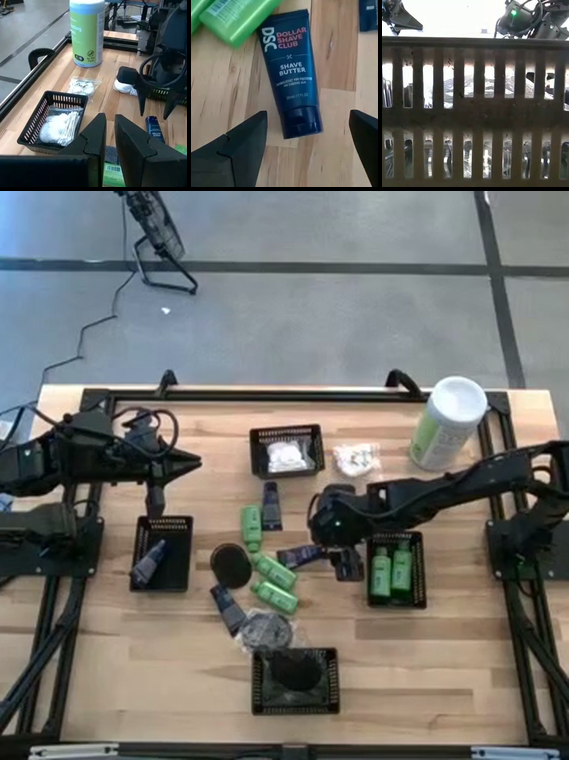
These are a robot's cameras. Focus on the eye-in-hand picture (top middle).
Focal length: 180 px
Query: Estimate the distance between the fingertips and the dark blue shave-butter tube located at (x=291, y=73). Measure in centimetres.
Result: 3.6 cm
